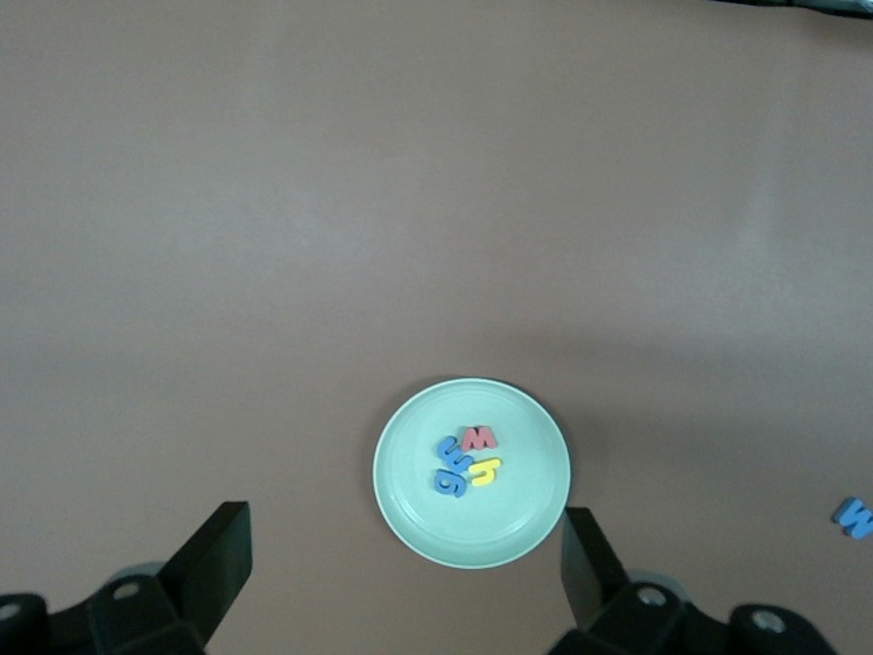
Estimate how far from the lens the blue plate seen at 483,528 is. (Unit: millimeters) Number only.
559
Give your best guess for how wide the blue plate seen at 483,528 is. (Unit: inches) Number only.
7.8
